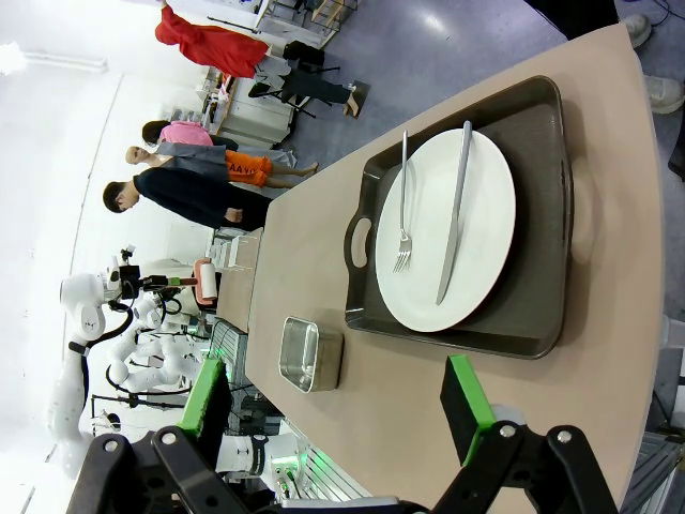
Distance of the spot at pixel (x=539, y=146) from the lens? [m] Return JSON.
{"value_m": 0.366}
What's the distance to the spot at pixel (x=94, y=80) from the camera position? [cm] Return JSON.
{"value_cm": 387.9}
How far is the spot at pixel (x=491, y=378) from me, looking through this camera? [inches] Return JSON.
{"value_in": 15.0}
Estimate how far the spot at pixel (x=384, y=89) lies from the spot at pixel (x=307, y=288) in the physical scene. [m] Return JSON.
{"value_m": 2.089}
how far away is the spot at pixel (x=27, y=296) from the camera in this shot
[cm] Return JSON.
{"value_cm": 347.9}
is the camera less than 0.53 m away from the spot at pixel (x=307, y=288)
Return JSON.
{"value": false}
